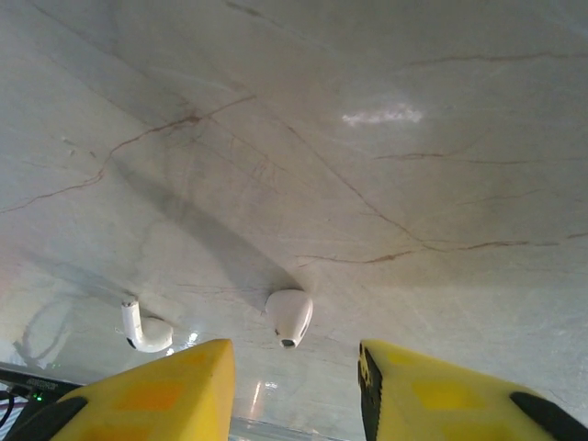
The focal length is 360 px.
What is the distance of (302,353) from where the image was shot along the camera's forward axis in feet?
0.494

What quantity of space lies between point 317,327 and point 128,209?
0.242 feet

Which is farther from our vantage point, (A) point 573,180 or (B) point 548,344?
(B) point 548,344

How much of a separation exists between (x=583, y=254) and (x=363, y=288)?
0.163ft

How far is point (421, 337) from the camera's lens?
0.116 meters

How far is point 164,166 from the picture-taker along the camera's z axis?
0.081m

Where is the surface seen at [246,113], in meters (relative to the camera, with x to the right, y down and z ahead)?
(-0.008, -0.019, 0.065)

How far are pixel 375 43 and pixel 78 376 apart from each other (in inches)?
15.55

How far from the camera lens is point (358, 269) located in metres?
0.094

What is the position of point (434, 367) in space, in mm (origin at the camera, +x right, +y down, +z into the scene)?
(29, 29, 73)

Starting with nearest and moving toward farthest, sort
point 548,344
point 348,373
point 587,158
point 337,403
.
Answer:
point 587,158 → point 548,344 → point 348,373 → point 337,403

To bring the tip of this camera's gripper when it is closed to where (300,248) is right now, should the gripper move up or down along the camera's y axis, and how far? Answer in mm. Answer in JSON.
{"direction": "up", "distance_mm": 28}

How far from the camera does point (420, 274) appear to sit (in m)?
0.089

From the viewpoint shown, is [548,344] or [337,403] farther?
[337,403]

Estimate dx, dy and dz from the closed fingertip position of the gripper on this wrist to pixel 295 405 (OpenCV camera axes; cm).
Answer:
(0.2, 8.0, 13.3)

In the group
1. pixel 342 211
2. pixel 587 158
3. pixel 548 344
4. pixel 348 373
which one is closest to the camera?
pixel 587 158

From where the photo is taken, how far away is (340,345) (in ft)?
0.444

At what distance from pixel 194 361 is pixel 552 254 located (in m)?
0.078

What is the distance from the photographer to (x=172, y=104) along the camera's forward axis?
0.067 m

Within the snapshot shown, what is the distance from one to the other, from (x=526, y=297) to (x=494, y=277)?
1.1cm

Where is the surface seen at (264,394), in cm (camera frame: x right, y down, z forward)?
(-1.6, 10.6, 22.1)

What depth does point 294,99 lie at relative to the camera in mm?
60

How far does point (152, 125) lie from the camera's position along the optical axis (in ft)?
0.236

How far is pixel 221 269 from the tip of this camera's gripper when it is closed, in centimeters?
3.5

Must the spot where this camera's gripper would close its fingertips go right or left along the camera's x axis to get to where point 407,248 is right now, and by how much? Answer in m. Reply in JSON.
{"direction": "right", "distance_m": 0.026}
